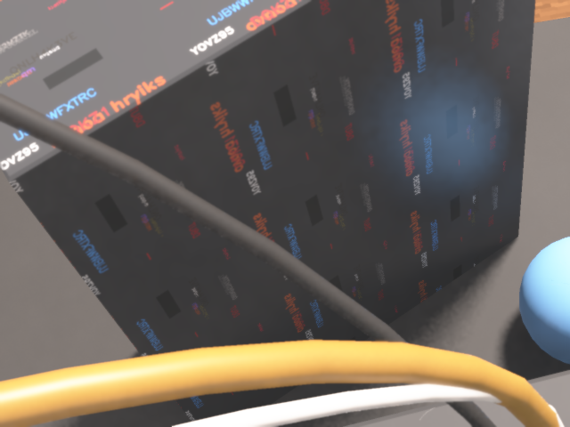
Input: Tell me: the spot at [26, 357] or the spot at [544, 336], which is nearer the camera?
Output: The spot at [544, 336] is nearer.
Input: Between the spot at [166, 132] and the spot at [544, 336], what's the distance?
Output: About 18.6 centimeters apart.
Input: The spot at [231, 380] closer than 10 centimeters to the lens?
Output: No.
